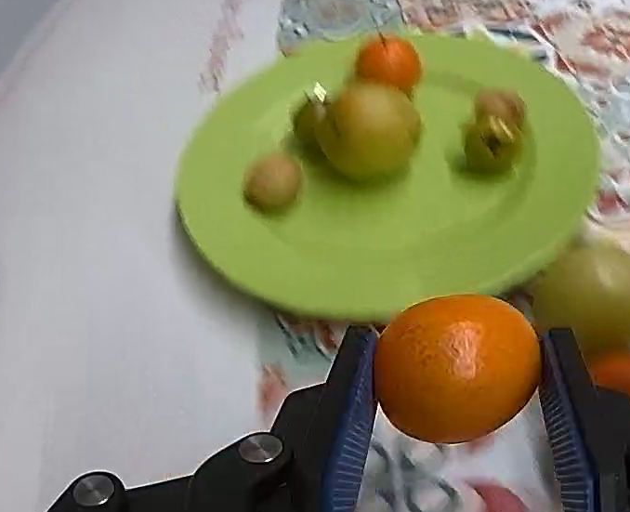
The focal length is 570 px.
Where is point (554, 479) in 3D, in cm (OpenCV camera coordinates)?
(8.1, 8.3, 18.2)

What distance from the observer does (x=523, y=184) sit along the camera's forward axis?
10.38 inches

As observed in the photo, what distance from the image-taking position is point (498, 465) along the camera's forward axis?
19.1 cm

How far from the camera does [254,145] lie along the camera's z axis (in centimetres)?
31.5

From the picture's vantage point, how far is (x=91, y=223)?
31.9 cm

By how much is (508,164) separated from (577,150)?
3.6 cm

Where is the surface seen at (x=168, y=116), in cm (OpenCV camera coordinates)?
(-10.4, -9.2, 37.7)

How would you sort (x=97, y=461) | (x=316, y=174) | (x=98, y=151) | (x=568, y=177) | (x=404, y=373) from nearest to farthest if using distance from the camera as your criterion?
(x=404, y=373) → (x=97, y=461) → (x=568, y=177) → (x=316, y=174) → (x=98, y=151)

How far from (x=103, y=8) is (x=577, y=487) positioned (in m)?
0.619

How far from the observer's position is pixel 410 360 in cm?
10.8

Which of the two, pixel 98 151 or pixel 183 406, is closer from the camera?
pixel 183 406

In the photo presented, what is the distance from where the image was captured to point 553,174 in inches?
10.09

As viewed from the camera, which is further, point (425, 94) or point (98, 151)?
point (98, 151)

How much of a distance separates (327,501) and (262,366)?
0.539ft

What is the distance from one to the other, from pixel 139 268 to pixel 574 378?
23.9 centimetres

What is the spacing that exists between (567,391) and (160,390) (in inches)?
7.46

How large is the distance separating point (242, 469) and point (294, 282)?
16.3cm

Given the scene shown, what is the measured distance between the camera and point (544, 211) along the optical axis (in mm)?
241

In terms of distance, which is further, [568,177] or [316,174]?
[316,174]

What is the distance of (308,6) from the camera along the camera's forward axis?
456 millimetres

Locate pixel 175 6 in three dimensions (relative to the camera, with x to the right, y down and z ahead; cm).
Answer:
(-14.6, -23.1, 50.6)

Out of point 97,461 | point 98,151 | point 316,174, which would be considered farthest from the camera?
point 98,151

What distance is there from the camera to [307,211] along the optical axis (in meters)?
0.284
